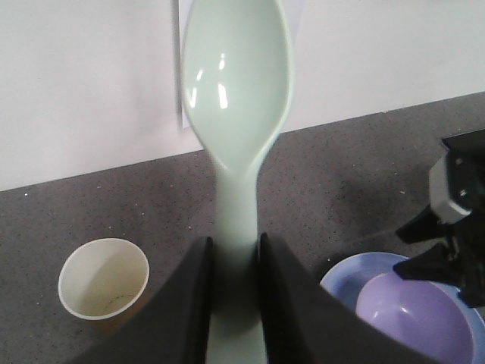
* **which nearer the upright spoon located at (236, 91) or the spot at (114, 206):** upright spoon located at (236, 91)
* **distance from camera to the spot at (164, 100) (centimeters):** 58.0
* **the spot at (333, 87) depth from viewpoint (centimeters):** 65.9
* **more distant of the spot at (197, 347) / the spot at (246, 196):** spot at (246, 196)
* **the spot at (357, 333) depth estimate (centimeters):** 6.7
